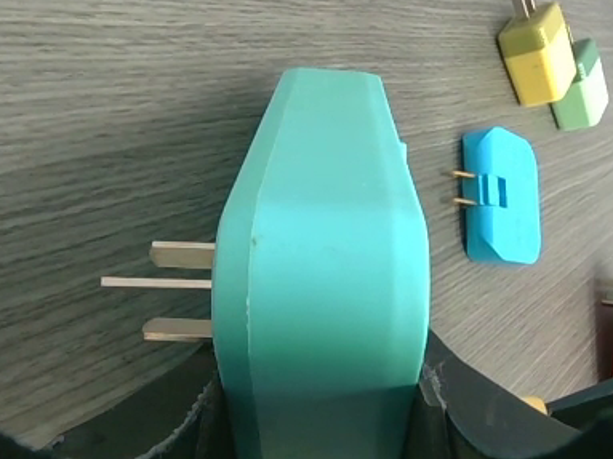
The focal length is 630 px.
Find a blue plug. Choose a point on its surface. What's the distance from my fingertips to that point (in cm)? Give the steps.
Where the fingertips would meet: pixel (326, 322), depth ≈ 14.9 cm
Blue plug: pixel (496, 176), depth ≈ 29.4 cm
Forward = object depth - fingertip depth = 29.4 - 14.9 = 14.5 cm
Right of the fingertips ≈ 7.6 cm
Down from the fingertips ≈ -5.0 cm
Distance = sqrt(forward^2 + right^2 + down^2) = sqrt(14.5^2 + 7.6^2 + (-5.0)^2) = 17.1 cm
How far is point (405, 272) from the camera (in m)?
0.09
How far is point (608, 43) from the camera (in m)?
0.51
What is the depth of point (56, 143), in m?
0.15
